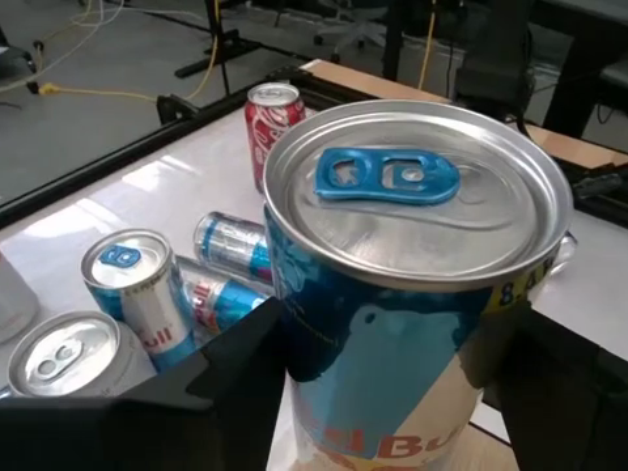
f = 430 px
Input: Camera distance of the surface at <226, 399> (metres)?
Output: Its depth is about 0.064 m.
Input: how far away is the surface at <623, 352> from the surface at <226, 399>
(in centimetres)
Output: I'd say 41.7 cm.
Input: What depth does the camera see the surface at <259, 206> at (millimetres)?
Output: About 514 mm from the camera.
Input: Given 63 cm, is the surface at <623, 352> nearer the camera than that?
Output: yep
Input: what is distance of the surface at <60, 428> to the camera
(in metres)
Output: Approximately 0.037 m.
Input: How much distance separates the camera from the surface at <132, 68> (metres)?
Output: I'd estimate 3.046 m.
